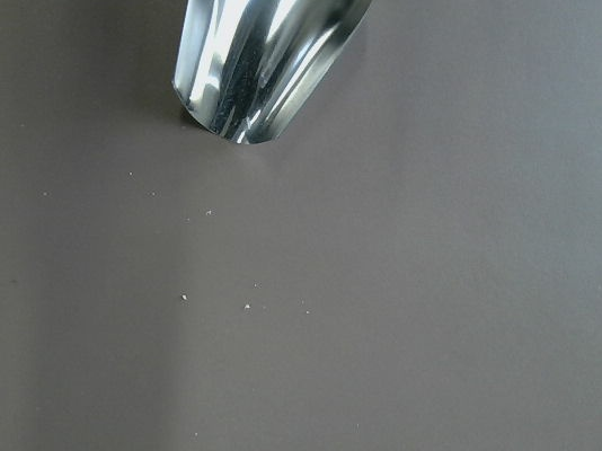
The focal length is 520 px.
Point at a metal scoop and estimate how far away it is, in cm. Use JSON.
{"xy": [272, 19], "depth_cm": 29.7}
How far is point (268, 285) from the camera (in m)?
0.328
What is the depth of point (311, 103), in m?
0.322
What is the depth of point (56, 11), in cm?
31.7
